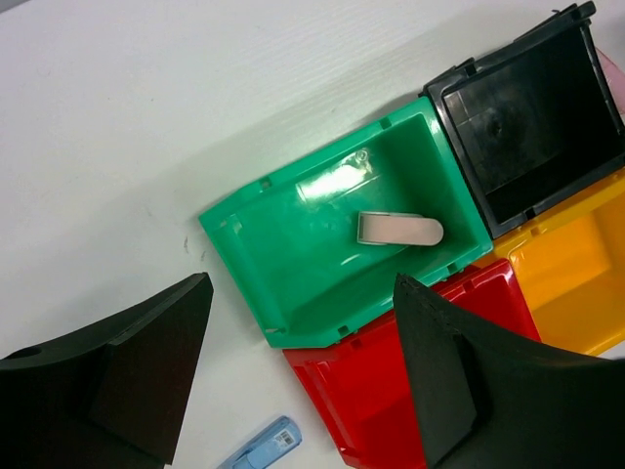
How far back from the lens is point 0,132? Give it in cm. 28.7 cm
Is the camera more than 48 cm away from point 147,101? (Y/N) N
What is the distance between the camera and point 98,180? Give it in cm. 30.1 cm
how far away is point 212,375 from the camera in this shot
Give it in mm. 329 mm
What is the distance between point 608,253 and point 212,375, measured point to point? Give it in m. 0.393 m
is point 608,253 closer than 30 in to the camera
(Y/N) Y
